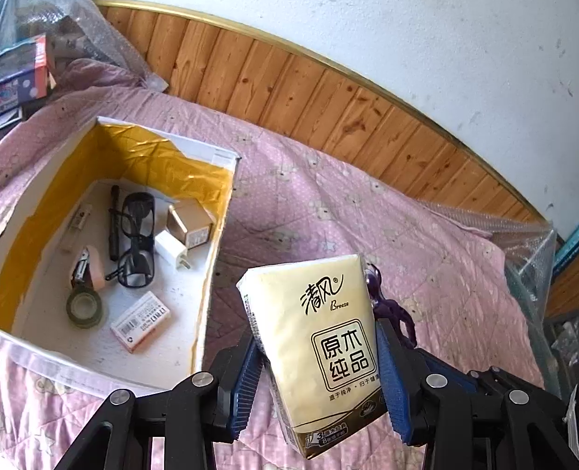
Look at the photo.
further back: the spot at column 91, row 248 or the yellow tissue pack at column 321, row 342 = The spot at column 91, row 248.
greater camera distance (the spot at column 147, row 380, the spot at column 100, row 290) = The spot at column 100, row 290.
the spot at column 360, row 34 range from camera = 0.523 m.
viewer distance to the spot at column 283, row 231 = 0.487 m.
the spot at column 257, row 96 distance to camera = 0.658 m.
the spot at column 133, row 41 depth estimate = 0.553 m.
